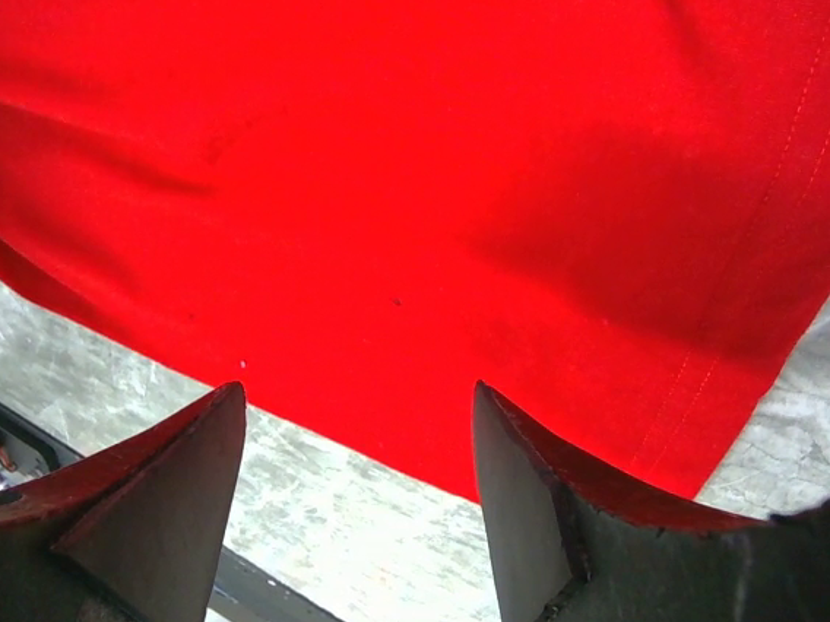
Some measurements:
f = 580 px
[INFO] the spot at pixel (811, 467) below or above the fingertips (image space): Below.
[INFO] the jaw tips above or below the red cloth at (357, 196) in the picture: Below.
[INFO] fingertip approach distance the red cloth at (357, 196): 7.0 centimetres.
